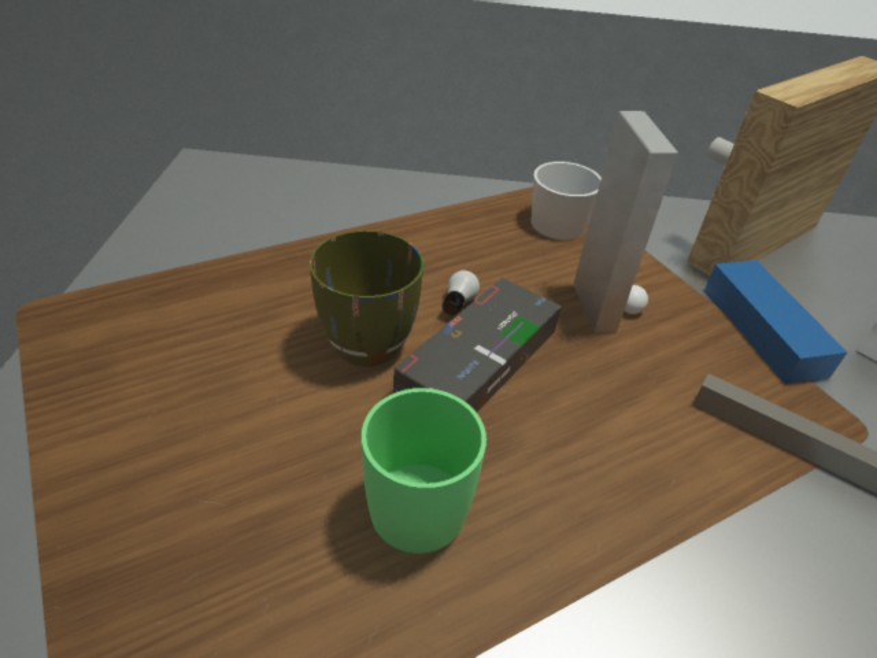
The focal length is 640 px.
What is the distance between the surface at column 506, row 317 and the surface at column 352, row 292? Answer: 0.112 metres
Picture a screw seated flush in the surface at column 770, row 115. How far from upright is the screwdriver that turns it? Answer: 90 deg
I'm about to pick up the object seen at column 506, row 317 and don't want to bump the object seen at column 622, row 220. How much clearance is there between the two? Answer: 0.030 metres
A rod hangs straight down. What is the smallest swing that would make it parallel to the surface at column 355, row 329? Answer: 6 deg
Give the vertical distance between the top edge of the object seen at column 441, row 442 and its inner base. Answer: 0.060 metres
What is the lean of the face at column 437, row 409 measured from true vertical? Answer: 1 deg
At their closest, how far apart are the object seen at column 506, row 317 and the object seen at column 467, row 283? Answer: 0.011 metres
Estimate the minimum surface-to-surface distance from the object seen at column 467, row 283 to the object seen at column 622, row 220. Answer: 0.082 metres
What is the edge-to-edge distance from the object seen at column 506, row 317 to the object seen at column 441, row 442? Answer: 0.028 metres
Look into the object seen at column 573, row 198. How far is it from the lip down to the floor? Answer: 0.044 metres
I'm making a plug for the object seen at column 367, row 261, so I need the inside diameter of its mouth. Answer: 0.070 metres
